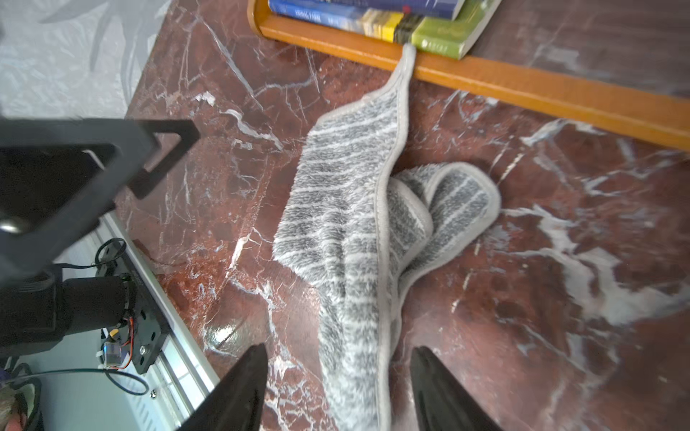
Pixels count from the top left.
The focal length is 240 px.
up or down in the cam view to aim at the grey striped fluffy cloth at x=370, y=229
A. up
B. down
A
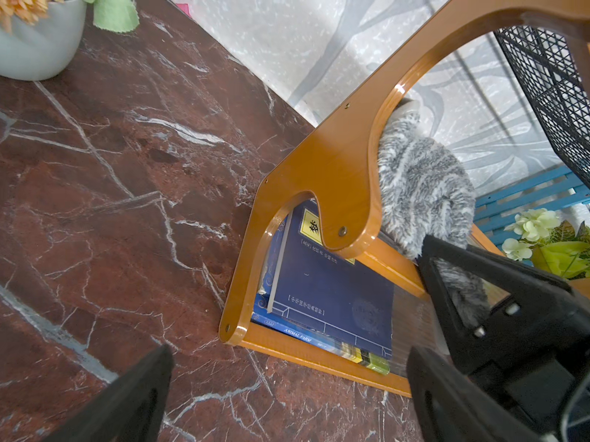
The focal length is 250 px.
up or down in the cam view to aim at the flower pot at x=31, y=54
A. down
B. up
B
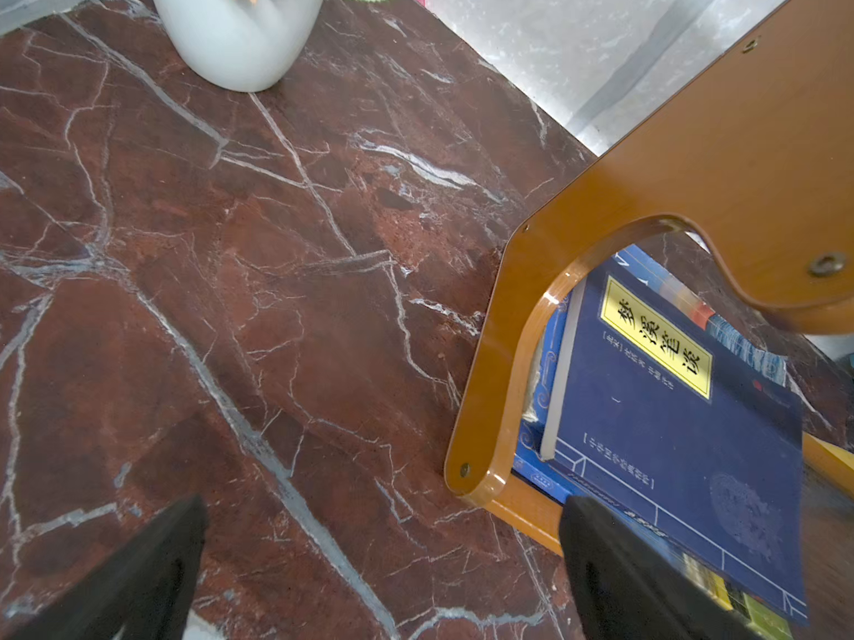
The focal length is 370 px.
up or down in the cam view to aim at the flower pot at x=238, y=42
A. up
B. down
A
